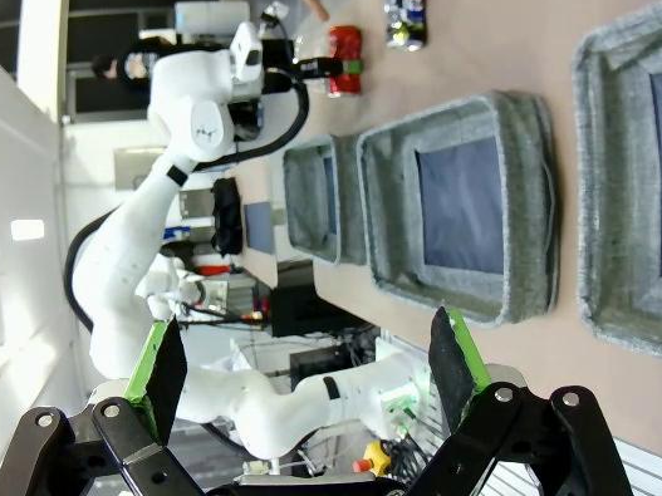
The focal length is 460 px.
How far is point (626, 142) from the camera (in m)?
0.288
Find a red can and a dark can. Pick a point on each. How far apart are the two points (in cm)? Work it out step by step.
Red can: pixel (343, 37), depth ≈ 75.8 cm
Dark can: pixel (405, 9), depth ≈ 56.5 cm
Offset across the image ≈ 6.0 cm
Depth offset = 75.8 - 56.5 = 19.3 cm
Straight-line distance = sqrt(offset across the image^2 + depth offset^2) = sqrt(6.0^2 + 19.3^2) = 20.2 cm
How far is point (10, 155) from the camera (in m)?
3.762
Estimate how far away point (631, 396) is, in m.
0.288
